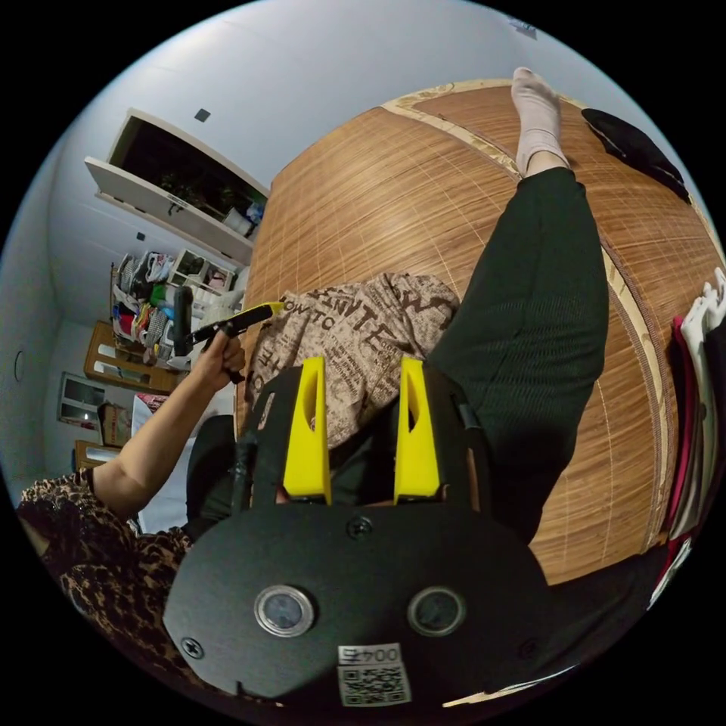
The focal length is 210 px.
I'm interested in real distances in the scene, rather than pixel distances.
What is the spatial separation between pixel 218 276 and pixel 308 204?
2830 mm

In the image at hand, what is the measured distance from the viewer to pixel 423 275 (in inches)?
13.22

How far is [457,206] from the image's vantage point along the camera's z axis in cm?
32.7

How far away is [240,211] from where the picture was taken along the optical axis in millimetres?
2806

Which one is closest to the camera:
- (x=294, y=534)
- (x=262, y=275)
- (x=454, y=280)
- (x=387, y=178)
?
(x=294, y=534)

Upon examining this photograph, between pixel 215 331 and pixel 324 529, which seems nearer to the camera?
pixel 324 529

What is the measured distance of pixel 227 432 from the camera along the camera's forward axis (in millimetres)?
580

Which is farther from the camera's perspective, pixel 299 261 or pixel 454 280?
pixel 299 261

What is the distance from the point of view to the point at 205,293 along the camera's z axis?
7.801 feet

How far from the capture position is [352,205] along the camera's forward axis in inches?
19.45

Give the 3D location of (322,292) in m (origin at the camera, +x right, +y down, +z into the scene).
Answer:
(-0.092, -0.171, 0.449)

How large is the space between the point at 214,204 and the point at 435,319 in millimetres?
4395

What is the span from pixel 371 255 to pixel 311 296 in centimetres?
16.0

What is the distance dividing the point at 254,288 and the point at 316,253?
315mm

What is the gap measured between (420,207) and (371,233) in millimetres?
125

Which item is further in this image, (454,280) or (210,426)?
(210,426)

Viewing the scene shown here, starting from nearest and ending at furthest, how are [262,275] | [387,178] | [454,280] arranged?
[454,280] < [387,178] < [262,275]

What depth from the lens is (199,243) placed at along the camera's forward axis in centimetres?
202.4

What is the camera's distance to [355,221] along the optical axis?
470 mm

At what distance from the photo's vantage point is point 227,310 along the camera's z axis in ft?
3.62

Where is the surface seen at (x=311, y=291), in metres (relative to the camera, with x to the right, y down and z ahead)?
(-0.124, -0.182, 0.471)

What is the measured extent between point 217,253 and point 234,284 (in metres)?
0.57

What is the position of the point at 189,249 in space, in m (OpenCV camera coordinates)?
(-2.451, -1.675, 2.070)
